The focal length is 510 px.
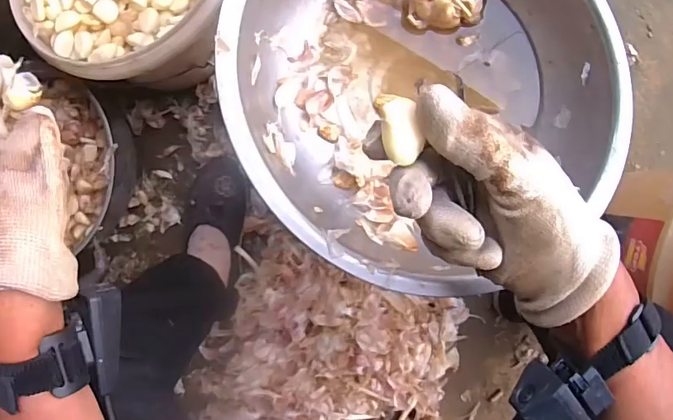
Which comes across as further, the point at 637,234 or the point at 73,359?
the point at 637,234

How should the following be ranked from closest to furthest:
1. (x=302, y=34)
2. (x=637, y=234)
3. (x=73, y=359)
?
(x=73, y=359) → (x=302, y=34) → (x=637, y=234)

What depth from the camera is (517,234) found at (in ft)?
0.780

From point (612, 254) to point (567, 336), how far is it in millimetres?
61

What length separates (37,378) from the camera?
0.216 meters

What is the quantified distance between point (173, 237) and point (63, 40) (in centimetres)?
34.2

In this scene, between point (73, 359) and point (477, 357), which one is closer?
point (73, 359)

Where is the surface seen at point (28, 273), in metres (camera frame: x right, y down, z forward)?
(-0.143, 0.029, 0.205)

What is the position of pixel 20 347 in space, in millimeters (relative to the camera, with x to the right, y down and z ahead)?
(-154, 68, 209)

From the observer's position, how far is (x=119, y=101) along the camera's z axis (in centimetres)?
69.7

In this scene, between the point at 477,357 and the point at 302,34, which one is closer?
the point at 302,34

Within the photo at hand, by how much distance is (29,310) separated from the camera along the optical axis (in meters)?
0.212

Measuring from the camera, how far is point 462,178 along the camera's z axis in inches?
10.09

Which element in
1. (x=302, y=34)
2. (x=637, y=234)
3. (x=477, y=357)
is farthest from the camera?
(x=477, y=357)

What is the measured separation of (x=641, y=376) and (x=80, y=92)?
702mm

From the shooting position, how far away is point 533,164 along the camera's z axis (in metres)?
0.230

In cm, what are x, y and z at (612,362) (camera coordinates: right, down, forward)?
(16.2, 8.3, 25.1)

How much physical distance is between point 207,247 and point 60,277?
17.22 inches

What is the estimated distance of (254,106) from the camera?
357mm

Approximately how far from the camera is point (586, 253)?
0.776 ft

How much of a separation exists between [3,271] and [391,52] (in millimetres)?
351

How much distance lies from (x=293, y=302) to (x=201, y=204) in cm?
18.4

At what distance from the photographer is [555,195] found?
0.232 metres
